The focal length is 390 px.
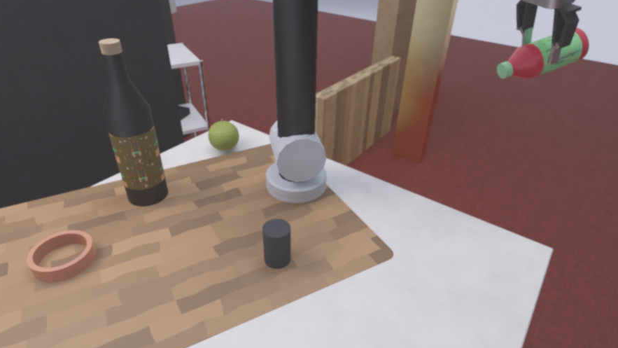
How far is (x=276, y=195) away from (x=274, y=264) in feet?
0.587

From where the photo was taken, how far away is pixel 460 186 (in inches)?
79.62

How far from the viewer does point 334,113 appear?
6.083 feet

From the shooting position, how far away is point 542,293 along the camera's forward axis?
1460 millimetres

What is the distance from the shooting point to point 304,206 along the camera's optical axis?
30.19 inches

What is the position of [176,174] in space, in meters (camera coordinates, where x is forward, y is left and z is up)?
(0.849, 0.286, 0.000)

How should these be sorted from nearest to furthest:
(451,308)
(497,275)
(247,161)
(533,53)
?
(451,308)
(497,275)
(533,53)
(247,161)

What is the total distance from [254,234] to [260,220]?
39 millimetres

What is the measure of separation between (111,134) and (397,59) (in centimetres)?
184.8

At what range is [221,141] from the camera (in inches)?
35.22

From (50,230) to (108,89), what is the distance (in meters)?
0.273

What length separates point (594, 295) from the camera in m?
1.460

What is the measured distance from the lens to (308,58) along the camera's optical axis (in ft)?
2.108

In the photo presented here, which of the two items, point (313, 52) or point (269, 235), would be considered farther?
point (313, 52)

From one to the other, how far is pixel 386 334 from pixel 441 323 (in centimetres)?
8.3

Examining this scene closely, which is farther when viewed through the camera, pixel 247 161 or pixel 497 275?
pixel 247 161

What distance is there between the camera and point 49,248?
648 mm

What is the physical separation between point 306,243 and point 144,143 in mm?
334

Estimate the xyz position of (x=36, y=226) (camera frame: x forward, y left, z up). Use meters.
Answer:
(0.702, 0.485, -0.094)

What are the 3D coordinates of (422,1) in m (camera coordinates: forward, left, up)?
(1.799, -0.519, 0.792)

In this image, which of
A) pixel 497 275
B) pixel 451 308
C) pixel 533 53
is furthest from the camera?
pixel 533 53

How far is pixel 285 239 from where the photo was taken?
0.603m

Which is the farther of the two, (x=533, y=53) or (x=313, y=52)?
(x=533, y=53)
